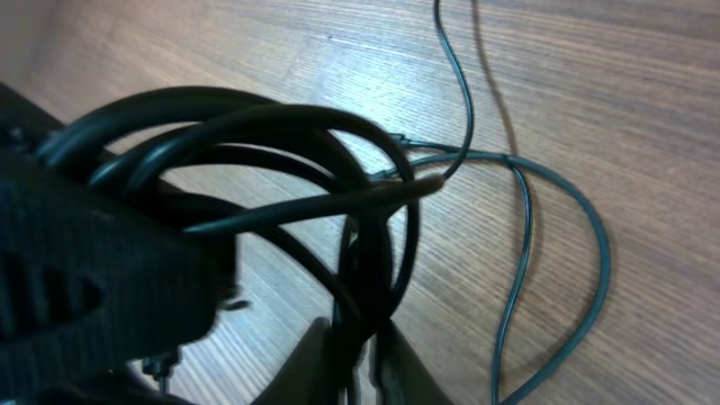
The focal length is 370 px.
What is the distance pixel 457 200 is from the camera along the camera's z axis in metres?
0.21

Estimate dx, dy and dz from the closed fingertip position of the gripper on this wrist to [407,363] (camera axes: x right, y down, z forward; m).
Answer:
(0.010, -0.005, -0.027)

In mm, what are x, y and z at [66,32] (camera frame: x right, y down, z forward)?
(-466, -273, 582)

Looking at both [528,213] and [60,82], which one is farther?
[60,82]

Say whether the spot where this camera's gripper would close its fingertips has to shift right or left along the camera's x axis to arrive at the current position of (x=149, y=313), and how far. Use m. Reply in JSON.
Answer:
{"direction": "left", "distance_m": 0.030}

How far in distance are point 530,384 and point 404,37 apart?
21.8 cm

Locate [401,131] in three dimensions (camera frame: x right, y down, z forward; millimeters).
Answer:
(29, -45, 234)

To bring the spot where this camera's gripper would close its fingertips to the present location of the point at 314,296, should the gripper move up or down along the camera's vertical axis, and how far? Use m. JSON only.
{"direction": "down", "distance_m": 0.028}

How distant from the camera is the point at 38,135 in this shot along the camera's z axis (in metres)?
0.06

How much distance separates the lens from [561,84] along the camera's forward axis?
19.1cm

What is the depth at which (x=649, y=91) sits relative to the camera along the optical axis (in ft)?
0.56

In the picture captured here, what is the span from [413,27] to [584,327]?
20.4 centimetres

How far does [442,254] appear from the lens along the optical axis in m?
0.20

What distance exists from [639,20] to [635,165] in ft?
0.24

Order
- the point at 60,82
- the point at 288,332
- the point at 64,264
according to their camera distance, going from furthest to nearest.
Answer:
the point at 60,82, the point at 288,332, the point at 64,264

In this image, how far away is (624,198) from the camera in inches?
6.58

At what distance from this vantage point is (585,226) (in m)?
0.17

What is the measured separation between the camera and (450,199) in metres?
0.21

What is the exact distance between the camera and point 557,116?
18.9 centimetres

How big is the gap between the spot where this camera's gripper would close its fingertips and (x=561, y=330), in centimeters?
12.4

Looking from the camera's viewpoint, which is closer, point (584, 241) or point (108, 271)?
point (108, 271)

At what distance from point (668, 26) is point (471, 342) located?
0.593ft

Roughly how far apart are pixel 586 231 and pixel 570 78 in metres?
0.08

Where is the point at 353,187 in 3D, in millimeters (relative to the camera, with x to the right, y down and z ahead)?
(0, -3, 71)

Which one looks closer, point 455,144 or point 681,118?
point 681,118

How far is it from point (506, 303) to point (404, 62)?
16.3 centimetres

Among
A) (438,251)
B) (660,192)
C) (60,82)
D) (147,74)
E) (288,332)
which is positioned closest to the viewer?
(660,192)
